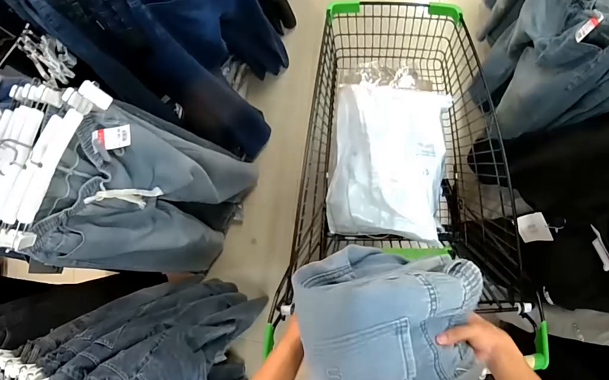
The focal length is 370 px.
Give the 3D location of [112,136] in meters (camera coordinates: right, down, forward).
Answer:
(-0.392, -0.114, 0.665)

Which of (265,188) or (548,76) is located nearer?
(548,76)

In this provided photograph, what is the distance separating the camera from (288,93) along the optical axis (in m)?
1.683

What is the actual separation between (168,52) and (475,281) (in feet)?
2.973

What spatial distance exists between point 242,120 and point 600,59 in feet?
3.977

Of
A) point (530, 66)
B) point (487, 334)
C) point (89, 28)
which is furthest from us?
point (530, 66)

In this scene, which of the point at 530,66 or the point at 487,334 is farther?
the point at 530,66

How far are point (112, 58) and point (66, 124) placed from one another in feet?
1.665

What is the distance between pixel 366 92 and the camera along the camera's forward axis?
93.0 centimetres

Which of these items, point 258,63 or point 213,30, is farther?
point 258,63

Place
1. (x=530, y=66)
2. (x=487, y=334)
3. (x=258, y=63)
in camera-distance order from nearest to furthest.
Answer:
(x=487, y=334) → (x=530, y=66) → (x=258, y=63)

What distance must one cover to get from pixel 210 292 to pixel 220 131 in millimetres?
625

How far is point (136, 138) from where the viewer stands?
731 millimetres

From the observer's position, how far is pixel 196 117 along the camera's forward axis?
1369 mm

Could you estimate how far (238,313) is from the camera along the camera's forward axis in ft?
3.913

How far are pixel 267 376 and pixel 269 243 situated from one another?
116.5 cm

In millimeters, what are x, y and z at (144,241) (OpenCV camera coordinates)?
(-447, 140, 942)

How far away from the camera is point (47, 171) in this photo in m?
0.465

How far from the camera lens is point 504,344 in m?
0.430

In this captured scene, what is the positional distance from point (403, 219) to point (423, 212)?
59 millimetres

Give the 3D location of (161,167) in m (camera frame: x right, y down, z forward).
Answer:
(-0.363, -0.059, 0.875)

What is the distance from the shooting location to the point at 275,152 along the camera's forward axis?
1597 millimetres

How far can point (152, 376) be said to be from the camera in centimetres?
63.8
